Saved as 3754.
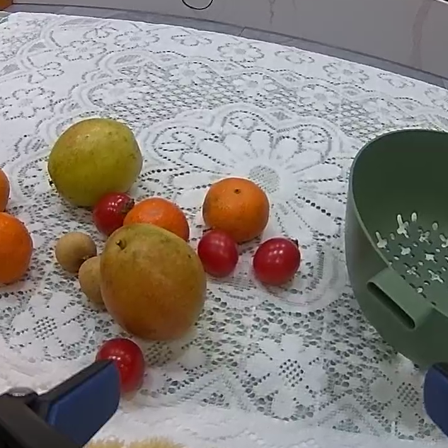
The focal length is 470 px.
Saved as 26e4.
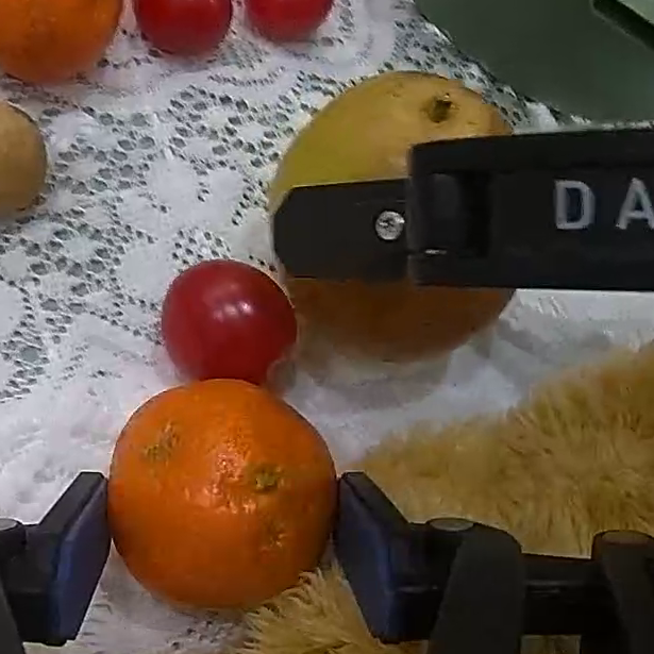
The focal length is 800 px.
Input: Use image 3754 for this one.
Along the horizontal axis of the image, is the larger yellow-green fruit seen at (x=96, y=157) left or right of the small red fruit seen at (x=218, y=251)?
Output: left
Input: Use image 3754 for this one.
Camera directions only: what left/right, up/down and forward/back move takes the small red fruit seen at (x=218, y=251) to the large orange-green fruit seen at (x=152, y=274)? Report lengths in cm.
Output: 2.6 cm to the left, then 1.2 cm down, then 7.2 cm back
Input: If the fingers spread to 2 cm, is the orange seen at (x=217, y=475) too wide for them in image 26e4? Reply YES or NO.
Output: YES
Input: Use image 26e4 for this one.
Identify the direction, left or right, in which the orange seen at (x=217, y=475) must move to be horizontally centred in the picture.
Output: right
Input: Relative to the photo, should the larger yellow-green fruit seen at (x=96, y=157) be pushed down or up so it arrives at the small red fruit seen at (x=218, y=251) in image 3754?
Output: down
